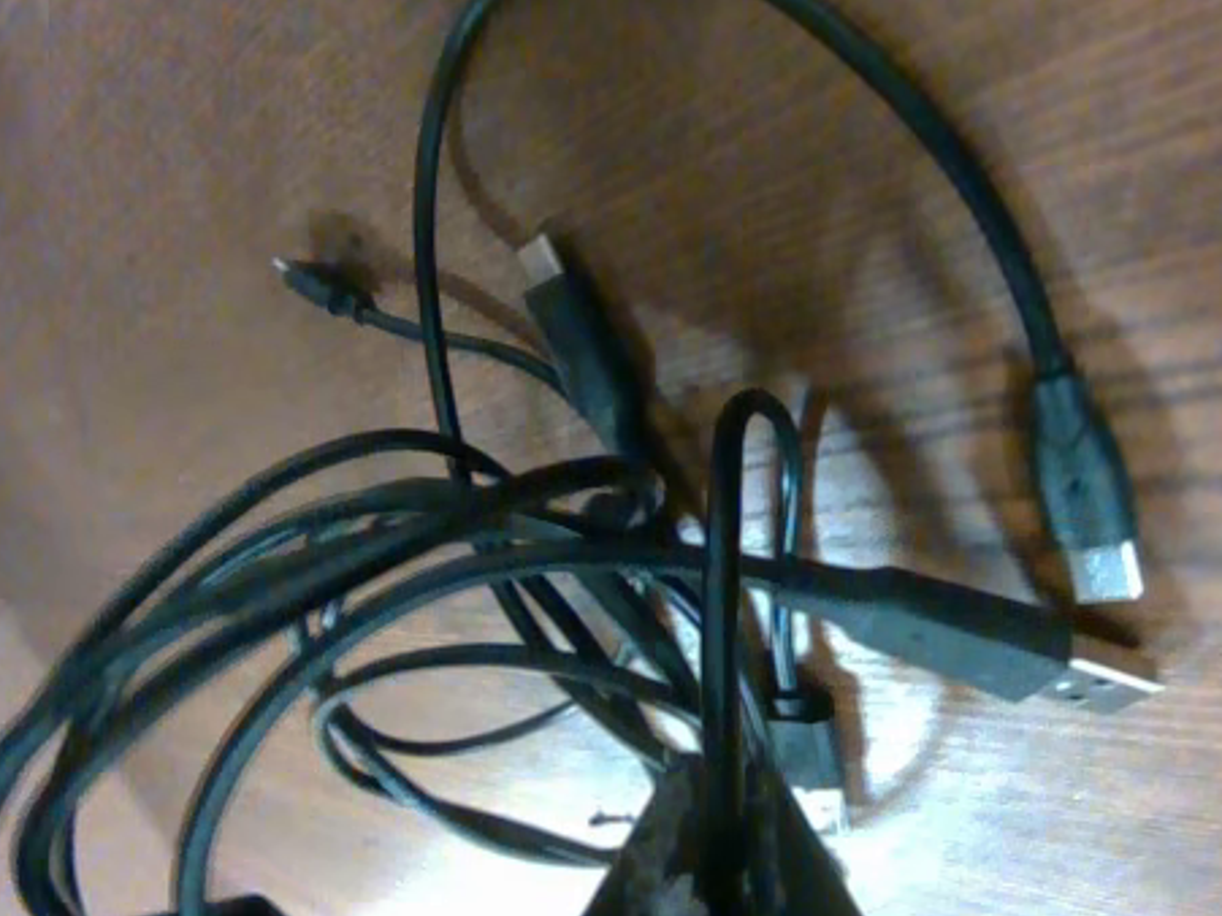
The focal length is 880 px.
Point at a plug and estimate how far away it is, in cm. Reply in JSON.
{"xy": [1077, 453], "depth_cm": 10.3}
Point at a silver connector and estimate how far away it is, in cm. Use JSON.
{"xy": [1101, 565], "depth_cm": 11.1}
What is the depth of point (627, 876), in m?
0.066
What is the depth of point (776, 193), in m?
0.116
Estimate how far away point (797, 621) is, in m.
0.151
